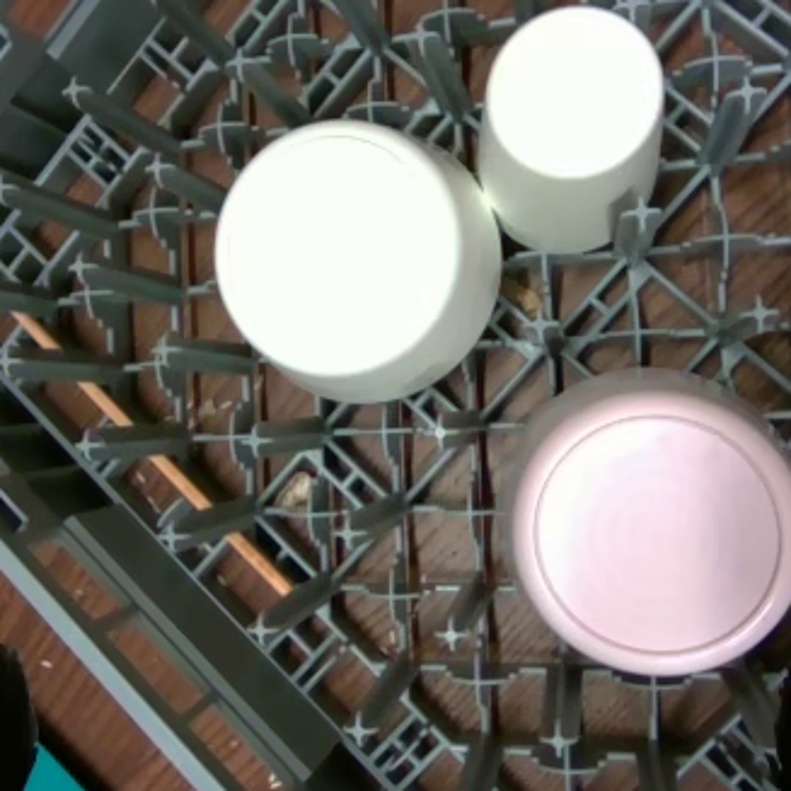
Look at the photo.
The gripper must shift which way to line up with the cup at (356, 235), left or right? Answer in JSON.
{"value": "left"}

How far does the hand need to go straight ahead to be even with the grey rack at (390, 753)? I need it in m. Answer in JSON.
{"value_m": 0.201}

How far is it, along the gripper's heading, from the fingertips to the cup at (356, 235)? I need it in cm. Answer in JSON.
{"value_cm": 22.3}

